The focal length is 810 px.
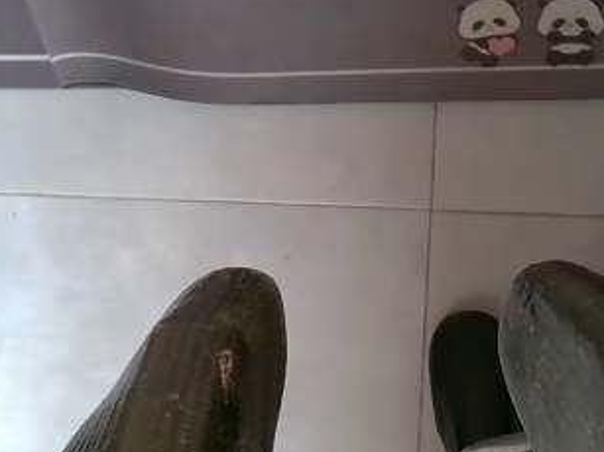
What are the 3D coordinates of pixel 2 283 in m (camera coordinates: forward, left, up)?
(0.724, 0.269, -0.053)

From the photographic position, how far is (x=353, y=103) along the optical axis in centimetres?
66.1

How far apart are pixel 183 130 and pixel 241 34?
9.6 cm

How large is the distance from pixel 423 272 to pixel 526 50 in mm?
198

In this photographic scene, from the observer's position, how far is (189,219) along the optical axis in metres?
0.69

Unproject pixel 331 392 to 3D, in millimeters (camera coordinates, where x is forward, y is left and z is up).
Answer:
(659, -25, -140)

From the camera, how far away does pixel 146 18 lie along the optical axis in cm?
69.7

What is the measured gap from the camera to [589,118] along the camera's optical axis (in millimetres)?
625

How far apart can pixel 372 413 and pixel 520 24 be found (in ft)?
1.12

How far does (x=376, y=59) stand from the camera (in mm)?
655

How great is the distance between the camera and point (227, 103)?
2.237 ft

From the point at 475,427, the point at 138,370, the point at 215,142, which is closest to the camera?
the point at 138,370

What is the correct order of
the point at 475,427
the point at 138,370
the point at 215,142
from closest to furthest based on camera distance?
the point at 138,370
the point at 475,427
the point at 215,142

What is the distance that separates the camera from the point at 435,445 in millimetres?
643

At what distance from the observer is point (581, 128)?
2.055 feet

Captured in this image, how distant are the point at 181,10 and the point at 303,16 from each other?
10.8 centimetres

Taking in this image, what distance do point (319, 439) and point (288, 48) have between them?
1.086ft

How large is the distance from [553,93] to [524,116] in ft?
0.10

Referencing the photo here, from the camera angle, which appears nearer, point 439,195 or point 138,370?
point 138,370

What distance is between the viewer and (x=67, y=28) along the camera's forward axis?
712mm

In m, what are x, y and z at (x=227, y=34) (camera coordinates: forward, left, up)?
(0.682, 0.063, 0.164)

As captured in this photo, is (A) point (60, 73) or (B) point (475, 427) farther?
(A) point (60, 73)
